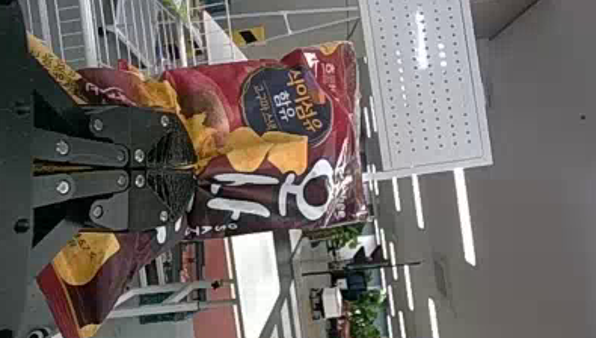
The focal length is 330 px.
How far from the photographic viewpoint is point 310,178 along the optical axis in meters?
0.22

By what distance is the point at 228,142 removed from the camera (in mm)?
205

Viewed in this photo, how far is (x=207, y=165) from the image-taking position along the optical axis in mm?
200

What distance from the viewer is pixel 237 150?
8.05 inches

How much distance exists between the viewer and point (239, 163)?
8.02 inches

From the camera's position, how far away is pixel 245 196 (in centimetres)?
20.9

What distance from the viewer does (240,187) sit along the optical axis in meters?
0.21

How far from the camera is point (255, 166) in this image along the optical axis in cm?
20.6

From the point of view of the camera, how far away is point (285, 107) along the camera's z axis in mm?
220
